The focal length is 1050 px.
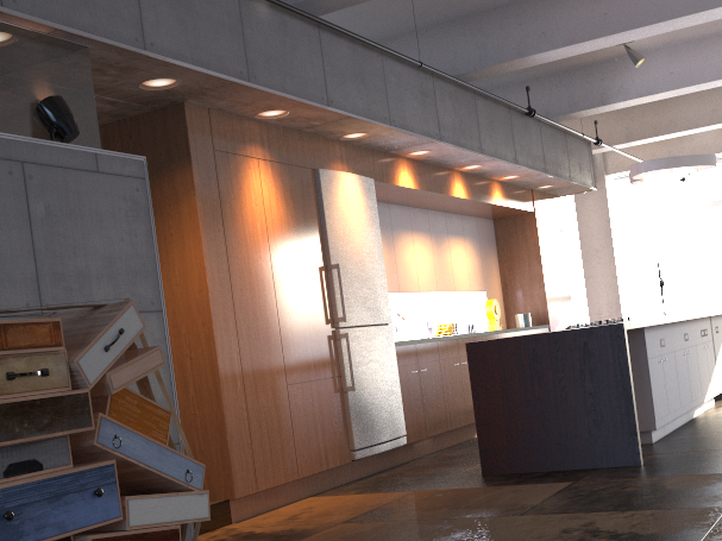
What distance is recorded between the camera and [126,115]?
699 centimetres

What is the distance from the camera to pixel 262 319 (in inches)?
285

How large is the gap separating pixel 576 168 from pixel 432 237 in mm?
2652

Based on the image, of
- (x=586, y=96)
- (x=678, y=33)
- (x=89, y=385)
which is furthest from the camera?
(x=586, y=96)

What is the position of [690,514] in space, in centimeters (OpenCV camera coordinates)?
(160, 118, 503)

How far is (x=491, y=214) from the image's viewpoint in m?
12.7

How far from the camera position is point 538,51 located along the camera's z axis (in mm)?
9746

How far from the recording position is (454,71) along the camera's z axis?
10121 millimetres

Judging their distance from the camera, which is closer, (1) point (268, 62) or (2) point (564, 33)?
(1) point (268, 62)

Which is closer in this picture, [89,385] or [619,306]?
[89,385]

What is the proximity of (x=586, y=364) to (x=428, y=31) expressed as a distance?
4349 mm

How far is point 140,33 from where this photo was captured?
5723 mm

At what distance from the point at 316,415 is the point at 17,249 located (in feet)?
11.3

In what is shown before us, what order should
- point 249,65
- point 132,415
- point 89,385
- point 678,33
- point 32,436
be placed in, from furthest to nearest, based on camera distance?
point 678,33 → point 249,65 → point 132,415 → point 89,385 → point 32,436

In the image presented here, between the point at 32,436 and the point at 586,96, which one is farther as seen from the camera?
the point at 586,96

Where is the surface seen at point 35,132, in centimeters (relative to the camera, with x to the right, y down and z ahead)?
(-154, -65, 504)

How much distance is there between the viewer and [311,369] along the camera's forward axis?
7.71m

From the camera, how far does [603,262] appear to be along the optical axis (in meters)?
18.0

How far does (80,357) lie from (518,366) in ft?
13.7

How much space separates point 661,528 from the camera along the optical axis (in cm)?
477

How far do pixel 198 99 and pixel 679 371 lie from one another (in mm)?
4820

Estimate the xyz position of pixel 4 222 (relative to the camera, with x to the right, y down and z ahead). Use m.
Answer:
(-1.56, -0.20, 4.63)

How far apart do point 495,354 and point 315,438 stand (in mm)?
1437
